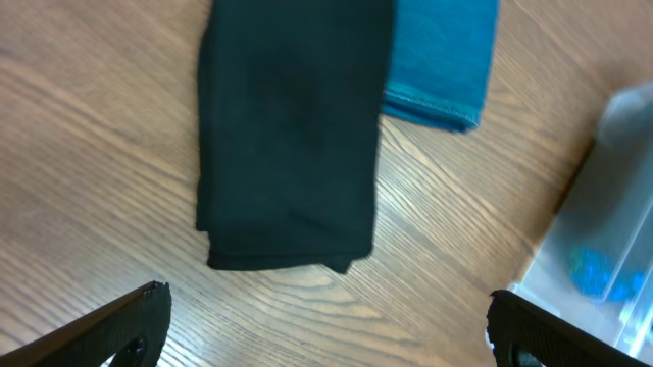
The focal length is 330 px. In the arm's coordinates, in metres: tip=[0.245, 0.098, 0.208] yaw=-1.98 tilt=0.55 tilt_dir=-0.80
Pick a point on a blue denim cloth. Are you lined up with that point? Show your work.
Blue denim cloth: at (445, 29)
Going straight down, the gripper lands at: (277, 235)
Offset right in the image ≈ 0.144 m
Offset up in the image ≈ 0.182 m
Image right, in the arm's axes = (cos(yaw), sin(yaw)) = (cos(-1.98), sin(-1.98)) = (-0.398, -0.917)
Image up, in the arm's axes = (-sin(yaw), cos(yaw)) = (0.917, -0.398)
Move = offset right × image right + offset up × image up = 0.144 × (-0.398, -0.917) + 0.182 × (0.917, -0.398) = (0.110, -0.204) m
Target = tip + move = (0.245, 0.098) + (0.110, -0.204) = (0.355, -0.106) m
Length of the move = √(0.110² + (-0.204)²) = 0.232 m
Lined up (within 0.02 m)? 0.232 ≥ 0.02, so no
